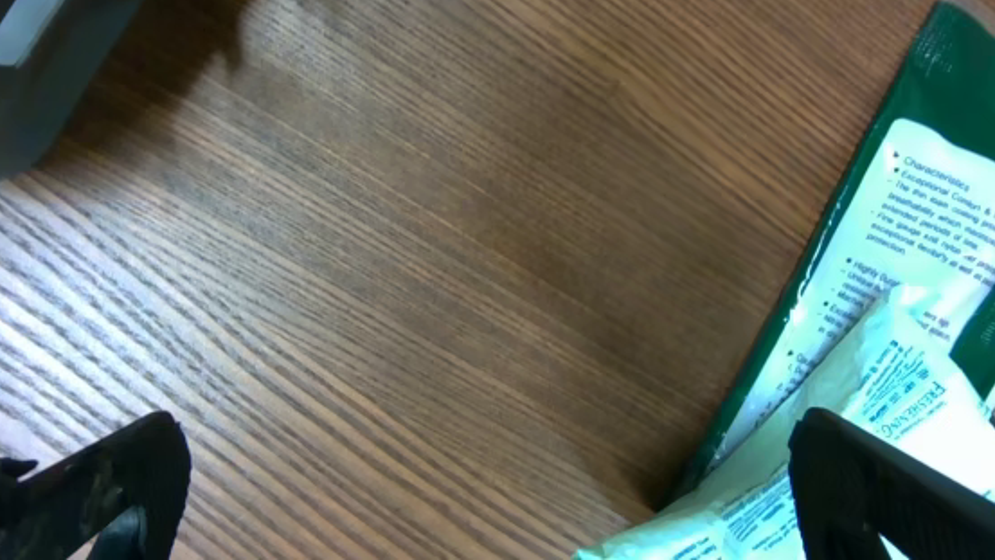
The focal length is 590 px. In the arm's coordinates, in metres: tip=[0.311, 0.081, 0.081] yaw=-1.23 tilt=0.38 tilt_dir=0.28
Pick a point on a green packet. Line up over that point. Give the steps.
Green packet: at (945, 216)
Where the gripper would land: (483, 320)
Gap right in the image: about 0.140 m
Gap up in the image: about 0.034 m
Image right, in the arm's axes = (cos(yaw), sin(yaw)) = (cos(-1.23), sin(-1.23)) = (0.334, -0.942)
Image up, in the arm's axes = (-sin(yaw), cos(yaw)) = (0.942, 0.334)
Move = gap right * image right + gap up * image up = 0.140 * (0.334, -0.942) + 0.034 * (0.942, 0.334) = (0.079, -0.121) m
New position = tip + move = (0.311, 0.081) + (0.079, -0.121) = (0.390, -0.040) m
Length of the move = sqrt(0.079^2 + (-0.121)^2) = 0.145 m
Lined up before the move (within 0.02 m)? 0.145 >= 0.02, so no
